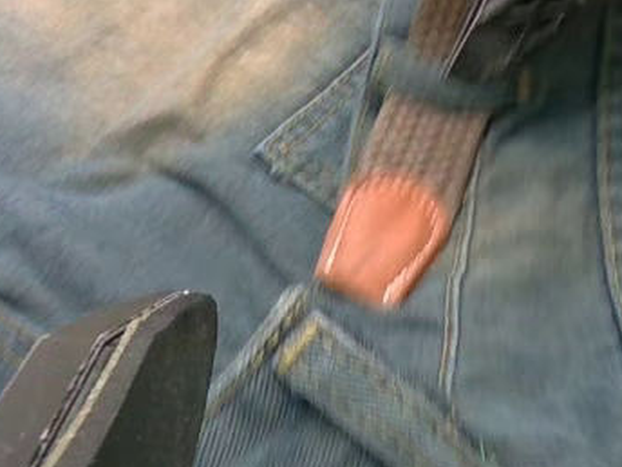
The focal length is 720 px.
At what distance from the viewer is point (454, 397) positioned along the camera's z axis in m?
0.183

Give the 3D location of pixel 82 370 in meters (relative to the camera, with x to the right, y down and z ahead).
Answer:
(-0.022, 0.013, 0.072)

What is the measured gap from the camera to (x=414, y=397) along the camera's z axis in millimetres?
183

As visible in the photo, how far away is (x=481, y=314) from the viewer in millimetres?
198

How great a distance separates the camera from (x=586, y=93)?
23.3 centimetres

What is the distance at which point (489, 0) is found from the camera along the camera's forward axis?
0.678 ft

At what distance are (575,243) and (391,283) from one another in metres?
0.058

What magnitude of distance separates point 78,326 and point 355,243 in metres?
0.139

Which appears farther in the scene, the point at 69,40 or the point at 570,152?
the point at 69,40

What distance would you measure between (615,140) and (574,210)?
3.1 centimetres

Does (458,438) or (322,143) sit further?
(322,143)

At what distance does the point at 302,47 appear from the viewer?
0.907 feet

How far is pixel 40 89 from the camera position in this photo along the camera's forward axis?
291 mm

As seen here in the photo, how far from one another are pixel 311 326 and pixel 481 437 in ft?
0.183

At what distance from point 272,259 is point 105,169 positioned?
0.076m

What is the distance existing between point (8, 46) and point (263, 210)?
0.501 feet

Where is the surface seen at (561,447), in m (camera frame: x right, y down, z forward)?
(0.064, 0.055, 0.173)

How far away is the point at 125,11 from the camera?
314 millimetres

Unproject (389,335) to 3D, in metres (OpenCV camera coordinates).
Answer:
(0.022, 0.029, 0.198)

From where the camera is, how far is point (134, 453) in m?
0.071
